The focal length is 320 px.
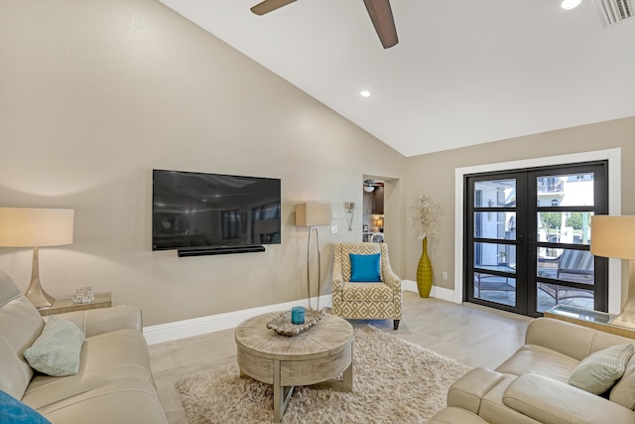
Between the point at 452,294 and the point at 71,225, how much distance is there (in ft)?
16.0

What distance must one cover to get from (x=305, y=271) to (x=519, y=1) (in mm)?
3562

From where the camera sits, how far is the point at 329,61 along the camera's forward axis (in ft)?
12.0

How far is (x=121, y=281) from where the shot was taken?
3158mm

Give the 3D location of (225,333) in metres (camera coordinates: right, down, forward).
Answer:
(-1.04, 1.38, 3.62)

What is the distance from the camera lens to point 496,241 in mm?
4535

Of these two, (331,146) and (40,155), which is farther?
(331,146)

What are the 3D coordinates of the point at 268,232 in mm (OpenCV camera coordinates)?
(-617, 262, 4000)

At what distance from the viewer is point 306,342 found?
7.22 feet

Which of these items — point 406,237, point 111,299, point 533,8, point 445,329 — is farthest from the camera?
point 406,237

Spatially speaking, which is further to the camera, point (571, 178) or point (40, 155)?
point (571, 178)

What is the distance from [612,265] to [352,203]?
3.09 meters

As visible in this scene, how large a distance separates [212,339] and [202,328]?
8.7 inches

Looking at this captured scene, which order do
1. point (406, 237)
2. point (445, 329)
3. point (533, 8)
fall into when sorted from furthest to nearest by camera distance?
point (406, 237) > point (445, 329) > point (533, 8)

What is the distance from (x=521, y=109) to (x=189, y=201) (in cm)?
389

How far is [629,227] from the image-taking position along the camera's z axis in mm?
2297

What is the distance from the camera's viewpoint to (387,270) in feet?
13.8

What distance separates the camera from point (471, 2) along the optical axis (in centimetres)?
258

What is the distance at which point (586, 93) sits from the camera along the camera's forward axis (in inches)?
126

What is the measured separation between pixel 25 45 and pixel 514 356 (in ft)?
14.8

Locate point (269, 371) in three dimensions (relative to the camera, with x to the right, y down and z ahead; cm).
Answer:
(-31, 104, 207)

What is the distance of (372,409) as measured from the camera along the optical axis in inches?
85.0

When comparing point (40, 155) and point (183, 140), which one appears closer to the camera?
point (40, 155)
